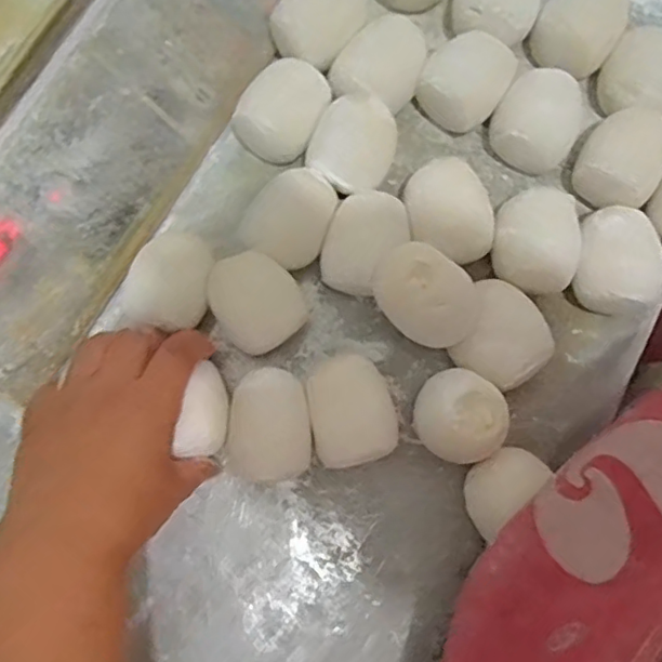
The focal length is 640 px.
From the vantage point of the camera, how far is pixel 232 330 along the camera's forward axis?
382 millimetres

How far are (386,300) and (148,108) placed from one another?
18.7cm

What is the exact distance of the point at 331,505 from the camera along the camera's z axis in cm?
39.3

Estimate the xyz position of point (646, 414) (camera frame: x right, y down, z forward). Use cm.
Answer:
(15.6, 4.1, 31.6)

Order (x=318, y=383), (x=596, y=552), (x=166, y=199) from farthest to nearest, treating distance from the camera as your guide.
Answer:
(x=166, y=199), (x=318, y=383), (x=596, y=552)

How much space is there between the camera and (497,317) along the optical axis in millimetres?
378

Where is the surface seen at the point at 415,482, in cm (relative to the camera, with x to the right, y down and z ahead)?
(5.2, 9.4, 39.5)

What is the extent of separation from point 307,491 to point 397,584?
78mm

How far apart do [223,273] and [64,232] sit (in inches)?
3.79

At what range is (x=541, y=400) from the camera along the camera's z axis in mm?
405

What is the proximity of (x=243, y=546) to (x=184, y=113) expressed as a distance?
0.274m

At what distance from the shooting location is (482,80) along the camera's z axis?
0.402 m

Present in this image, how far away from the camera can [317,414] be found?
37.1 centimetres

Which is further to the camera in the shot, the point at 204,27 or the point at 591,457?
the point at 204,27

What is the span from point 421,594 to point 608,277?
220mm

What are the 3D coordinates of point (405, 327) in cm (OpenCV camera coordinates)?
(4.4, -0.2, 37.7)

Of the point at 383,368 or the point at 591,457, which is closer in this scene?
the point at 591,457

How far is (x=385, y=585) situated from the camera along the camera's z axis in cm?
38.7

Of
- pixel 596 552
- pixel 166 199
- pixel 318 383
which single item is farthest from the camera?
pixel 166 199

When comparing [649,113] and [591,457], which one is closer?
[591,457]

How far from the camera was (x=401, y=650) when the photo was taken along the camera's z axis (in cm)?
38.1

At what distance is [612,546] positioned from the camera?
29.8 centimetres

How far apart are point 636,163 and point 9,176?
368mm
